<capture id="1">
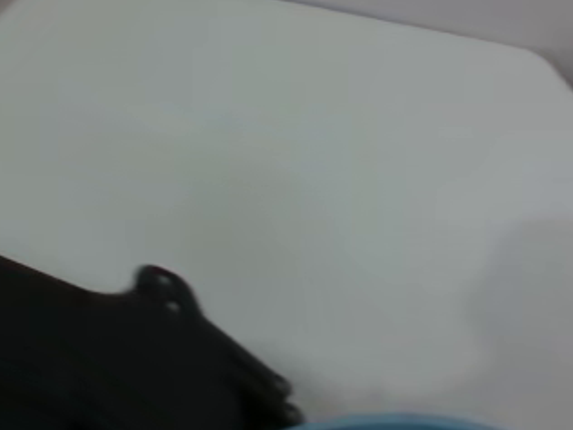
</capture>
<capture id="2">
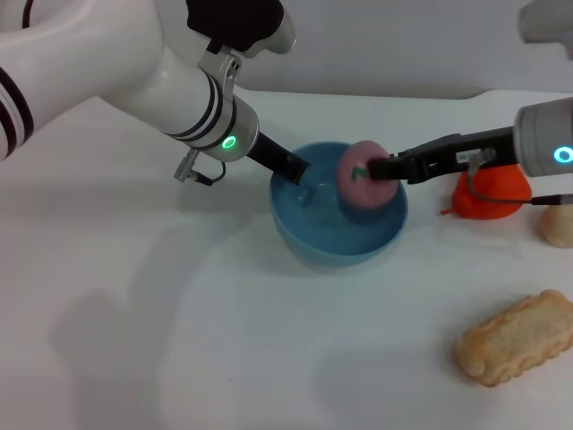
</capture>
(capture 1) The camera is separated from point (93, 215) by 55.2 cm.
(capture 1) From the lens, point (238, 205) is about 51.7 cm away.
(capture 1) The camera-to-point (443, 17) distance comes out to 53.4 cm.
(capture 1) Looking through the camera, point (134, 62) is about 62.5 cm away.
